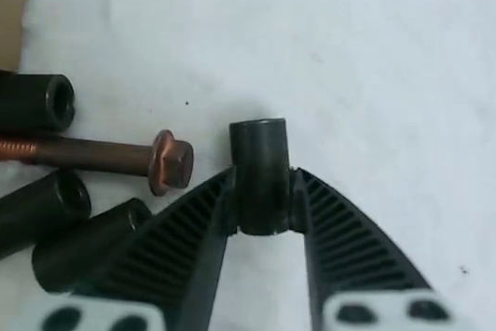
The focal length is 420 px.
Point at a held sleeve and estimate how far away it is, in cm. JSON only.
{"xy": [259, 144], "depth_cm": 12.6}
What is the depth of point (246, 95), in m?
0.142
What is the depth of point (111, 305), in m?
0.076
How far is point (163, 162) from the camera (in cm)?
12.6
